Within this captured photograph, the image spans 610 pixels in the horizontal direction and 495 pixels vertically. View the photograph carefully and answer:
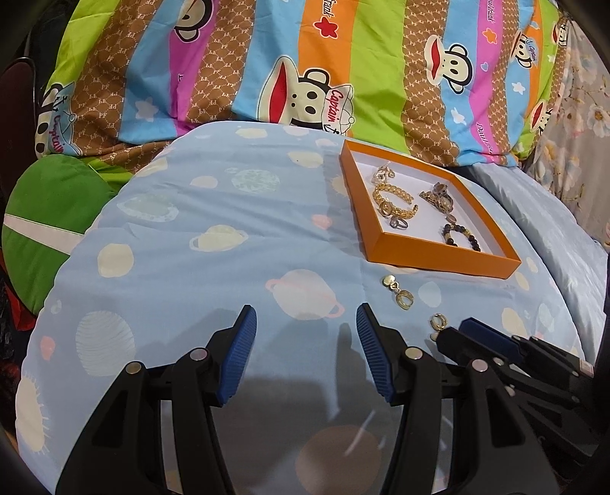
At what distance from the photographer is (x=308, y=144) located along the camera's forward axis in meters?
0.34

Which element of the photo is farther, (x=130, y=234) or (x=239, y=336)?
(x=130, y=234)

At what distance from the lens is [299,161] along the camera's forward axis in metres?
0.29

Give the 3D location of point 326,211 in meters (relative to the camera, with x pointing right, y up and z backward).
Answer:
(0.021, 0.035, -0.226)

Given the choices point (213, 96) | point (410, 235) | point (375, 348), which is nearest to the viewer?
point (375, 348)

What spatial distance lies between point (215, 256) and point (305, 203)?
106 millimetres

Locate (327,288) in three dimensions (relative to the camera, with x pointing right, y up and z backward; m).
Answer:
(0.016, -0.029, -0.163)

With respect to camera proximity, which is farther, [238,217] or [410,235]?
[410,235]

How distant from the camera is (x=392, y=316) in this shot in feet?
0.51

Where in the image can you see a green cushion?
(50, 213)

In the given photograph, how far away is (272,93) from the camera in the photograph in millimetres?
417

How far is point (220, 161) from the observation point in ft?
0.85

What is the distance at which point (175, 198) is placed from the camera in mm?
198

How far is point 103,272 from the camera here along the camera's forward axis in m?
0.13

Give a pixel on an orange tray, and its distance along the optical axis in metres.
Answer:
[438,257], 0.180 metres

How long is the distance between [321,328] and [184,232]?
0.420ft

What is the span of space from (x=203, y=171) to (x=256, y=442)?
25.4 cm

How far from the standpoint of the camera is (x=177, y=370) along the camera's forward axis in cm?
6.5

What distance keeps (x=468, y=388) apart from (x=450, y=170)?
606 mm

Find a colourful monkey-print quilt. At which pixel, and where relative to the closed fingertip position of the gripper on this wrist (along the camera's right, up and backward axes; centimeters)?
[305,57], offset (0.1, 44.9, -25.7)
